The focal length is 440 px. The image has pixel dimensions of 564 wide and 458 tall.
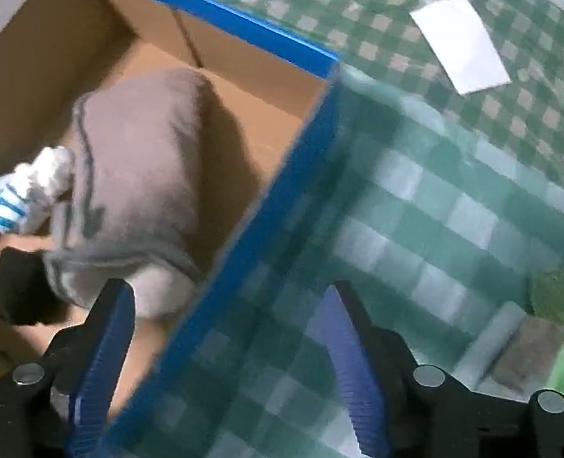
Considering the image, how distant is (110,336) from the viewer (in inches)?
3.91

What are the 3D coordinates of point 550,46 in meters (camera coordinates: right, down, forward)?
(0.503, -0.310, 0.644)

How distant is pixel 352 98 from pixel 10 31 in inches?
10.36

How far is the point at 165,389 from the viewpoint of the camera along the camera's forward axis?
11.71 inches

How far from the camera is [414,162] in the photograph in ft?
1.04

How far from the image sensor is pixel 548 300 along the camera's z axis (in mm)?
283

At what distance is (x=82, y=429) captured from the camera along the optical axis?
7.4cm

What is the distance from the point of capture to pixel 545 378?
0.24m

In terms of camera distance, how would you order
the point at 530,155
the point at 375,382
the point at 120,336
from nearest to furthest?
the point at 375,382, the point at 120,336, the point at 530,155

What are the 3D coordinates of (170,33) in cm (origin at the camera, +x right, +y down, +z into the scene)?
(-8.3, -14.7, 30.0)

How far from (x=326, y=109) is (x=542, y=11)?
0.69 m

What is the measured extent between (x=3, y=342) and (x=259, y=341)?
0.22 m

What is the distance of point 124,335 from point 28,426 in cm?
4.8

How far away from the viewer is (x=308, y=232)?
31.2cm

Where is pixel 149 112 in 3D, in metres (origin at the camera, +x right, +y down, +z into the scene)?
(-0.088, -0.077, 0.278)

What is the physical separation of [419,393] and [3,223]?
314mm

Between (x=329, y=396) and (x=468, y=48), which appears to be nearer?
(x=329, y=396)

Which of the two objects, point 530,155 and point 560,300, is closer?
point 560,300

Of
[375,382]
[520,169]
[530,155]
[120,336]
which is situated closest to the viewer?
[375,382]

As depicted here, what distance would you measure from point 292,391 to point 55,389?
241 mm

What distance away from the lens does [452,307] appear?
0.30 m

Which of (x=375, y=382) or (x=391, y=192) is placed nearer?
(x=375, y=382)

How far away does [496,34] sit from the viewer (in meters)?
0.66
